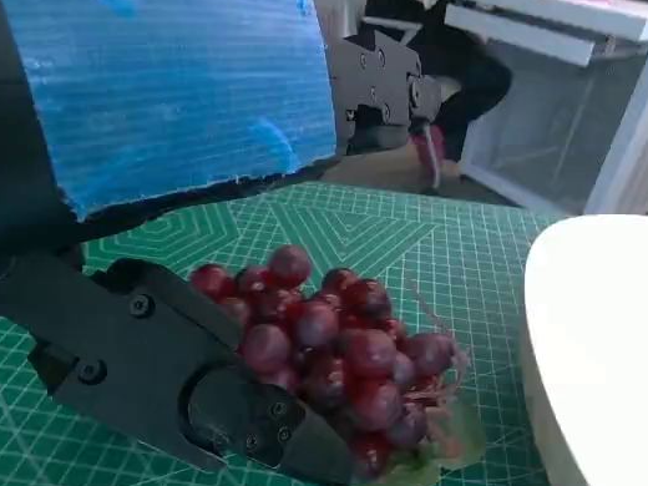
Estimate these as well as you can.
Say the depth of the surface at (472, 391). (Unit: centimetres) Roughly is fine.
It's roughly 23 cm from the lens.

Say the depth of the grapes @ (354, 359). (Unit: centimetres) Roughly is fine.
It's roughly 18 cm from the lens.

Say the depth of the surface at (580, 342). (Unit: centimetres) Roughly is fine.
It's roughly 25 cm from the lens.

